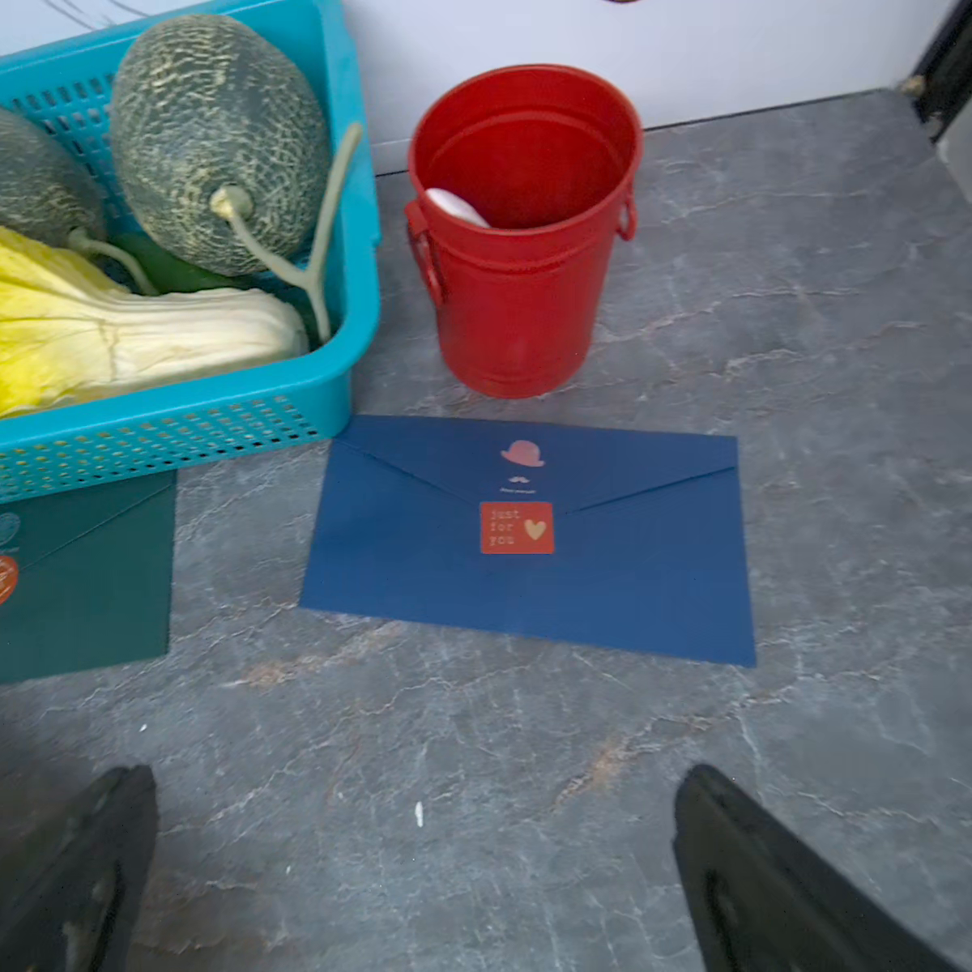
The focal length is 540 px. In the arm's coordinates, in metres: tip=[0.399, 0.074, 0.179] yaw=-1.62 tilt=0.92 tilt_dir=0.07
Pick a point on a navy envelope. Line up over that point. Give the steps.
Navy envelope: at (526, 548)
Going straight down, the gripper lands at: (474, 777)
Offset right in the picture ~ 0.031 m
Offset up in the picture ~ 0.099 m
Picture right, in the arm's axes = (cos(yaw), sin(yaw)) = (cos(-1.62), sin(-1.62)) = (-0.049, -0.999)
Picture up, in the arm's axes = (-sin(yaw), cos(yaw)) = (0.999, -0.049)
Move = offset right * picture right + offset up * picture up = 0.031 * (-0.049, -0.999) + 0.099 * (0.999, -0.049) = (0.097, -0.036) m
New position = tip + move = (0.399, 0.074) + (0.097, -0.036) = (0.496, 0.038) m
Length of the move = sqrt(0.097**2 + (-0.036)**2) = 0.103 m
Lined up already (within 0.02 m)? 0.103 >= 0.02, so no
